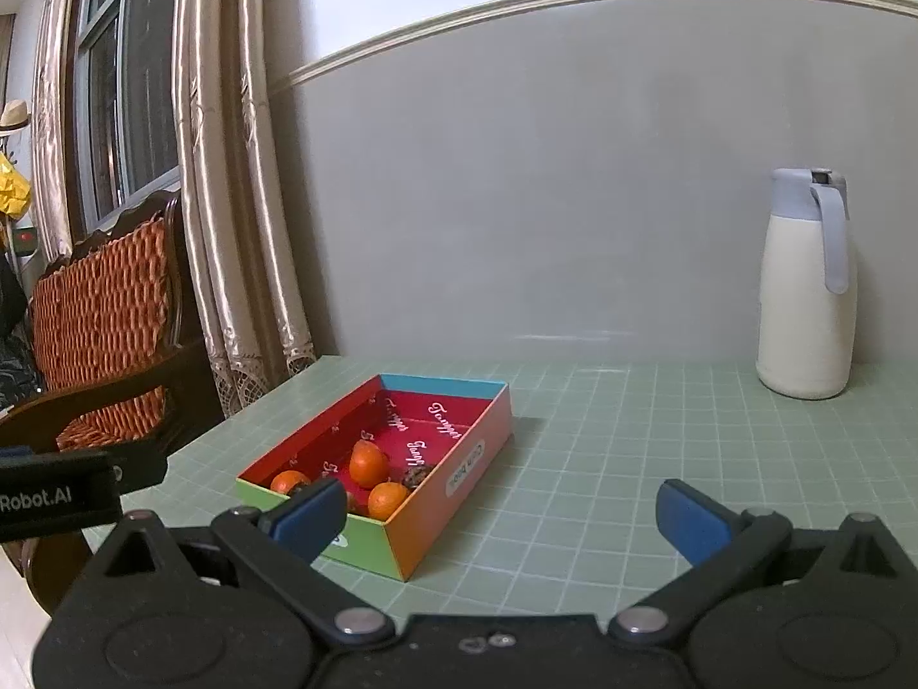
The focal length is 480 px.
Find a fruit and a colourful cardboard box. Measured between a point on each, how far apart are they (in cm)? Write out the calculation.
Fruit: at (370, 465), depth ≈ 41.5 cm
Colourful cardboard box: at (373, 413), depth ≈ 53.2 cm
Difference across the image ≈ 4.6 cm
Depth difference = 53.2 - 41.5 = 11.7 cm
Distance = sqrt(difference across the image^2 + depth difference^2) = sqrt(4.6^2 + 11.7^2) = 12.6 cm
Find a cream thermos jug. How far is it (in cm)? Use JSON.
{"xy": [809, 273], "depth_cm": 42.7}
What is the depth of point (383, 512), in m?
0.354
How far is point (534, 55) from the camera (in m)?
0.565
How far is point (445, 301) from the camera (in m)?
0.760
